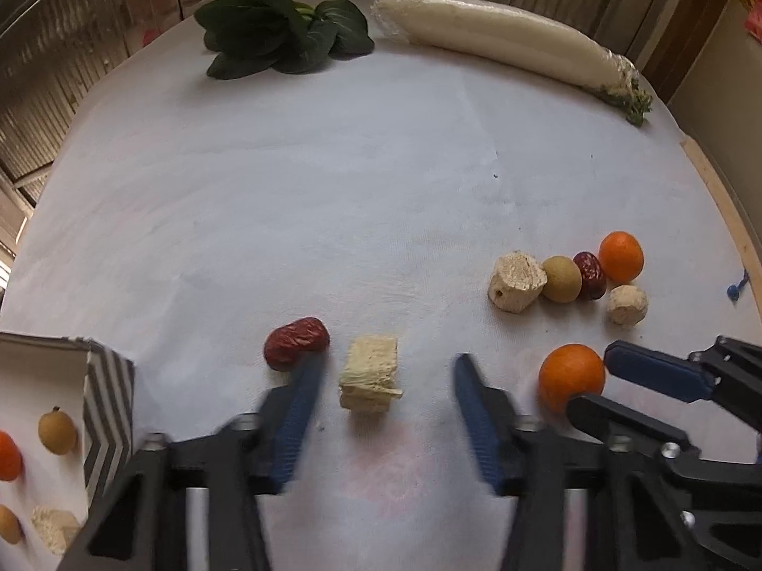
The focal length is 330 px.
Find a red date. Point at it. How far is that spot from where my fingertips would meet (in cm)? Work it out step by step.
Where the fingertips would meet: at (384, 368), depth ≈ 13.1 cm
Red date: at (299, 336), depth ≈ 12.6 cm
Forward = object depth - fingertip depth = 12.6 - 13.1 = -0.5 cm
Right of the fingertips ≈ -3.4 cm
Down from the fingertips ≈ -1.4 cm
Straight-line distance = sqrt(forward^2 + right^2 + down^2) = sqrt((-0.5)^2 + (-3.4)^2 + (-1.4)^2) = 3.7 cm
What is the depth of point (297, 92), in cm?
21.6
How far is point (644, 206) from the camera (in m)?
0.206
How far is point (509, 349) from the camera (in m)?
0.146
